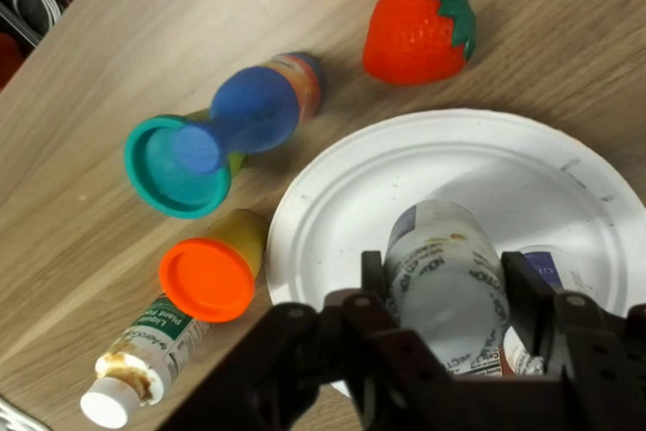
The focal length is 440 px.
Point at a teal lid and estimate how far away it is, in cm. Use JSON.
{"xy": [184, 193], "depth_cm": 21.7}
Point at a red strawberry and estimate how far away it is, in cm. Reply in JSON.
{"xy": [421, 36], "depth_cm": 17.3}
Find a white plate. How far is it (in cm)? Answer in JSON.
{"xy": [482, 159], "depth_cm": 22.9}
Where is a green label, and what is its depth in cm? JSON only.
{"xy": [162, 318], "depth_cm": 26.7}
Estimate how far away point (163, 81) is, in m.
0.245
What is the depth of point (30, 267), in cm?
33.0
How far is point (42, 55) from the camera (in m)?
0.252
